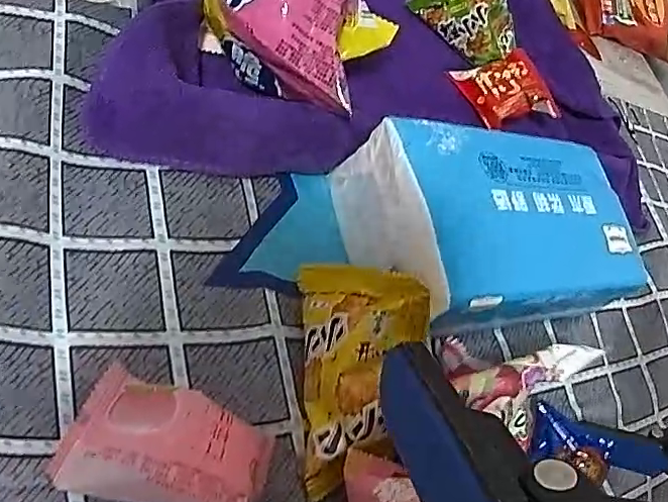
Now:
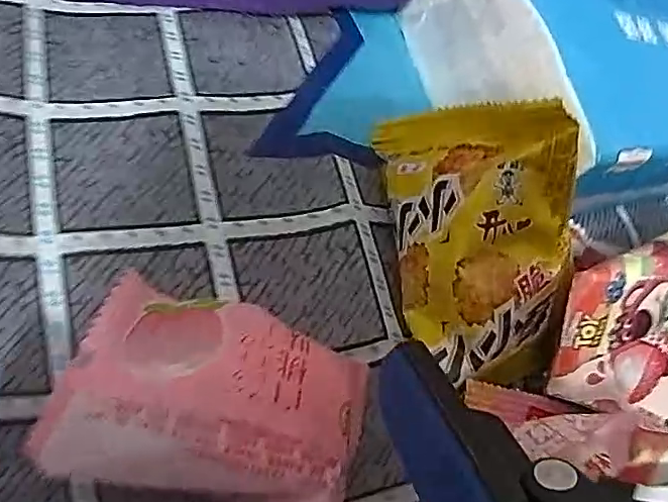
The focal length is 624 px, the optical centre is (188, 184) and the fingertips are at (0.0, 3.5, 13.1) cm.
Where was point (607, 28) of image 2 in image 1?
[483, 203]
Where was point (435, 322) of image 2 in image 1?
[323, 412]
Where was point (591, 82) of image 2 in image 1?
[457, 248]
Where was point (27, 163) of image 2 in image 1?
[48, 280]
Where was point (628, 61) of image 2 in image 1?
[496, 229]
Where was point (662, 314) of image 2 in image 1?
[510, 417]
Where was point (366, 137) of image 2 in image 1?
[292, 275]
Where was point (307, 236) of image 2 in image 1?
[239, 345]
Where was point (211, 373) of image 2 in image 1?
[167, 432]
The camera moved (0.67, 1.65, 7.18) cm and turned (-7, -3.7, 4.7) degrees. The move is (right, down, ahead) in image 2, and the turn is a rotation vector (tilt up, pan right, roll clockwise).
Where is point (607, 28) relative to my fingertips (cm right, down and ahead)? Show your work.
In image 1: (483, 203)
Lens distortion: too large to triangulate
Estimated depth ≈ 15.3 cm
Right of the camera ≈ 12.7 cm
Down from the camera ≈ -4.7 cm
From the fingertips = (right, down, depth) - fingertips = (12.7, -4.7, 15.3) - (0.0, 3.5, 13.1) = (12.7, -8.2, 2.2) cm
If I closed now, would that point be between the fingertips? no
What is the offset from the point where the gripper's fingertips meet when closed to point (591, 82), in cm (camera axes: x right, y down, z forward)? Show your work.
In image 1: (457, 248)
Lens distortion: too large to triangulate
Estimated depth ≈ 14.2 cm
Right of the camera ≈ 11.0 cm
Down from the camera ≈ -2.8 cm
From the fingertips = (right, down, depth) - fingertips = (11.0, -2.8, 14.2) - (0.0, 3.5, 13.1) = (11.0, -6.3, 1.1) cm
If I closed now, would that point be between the fingertips? no
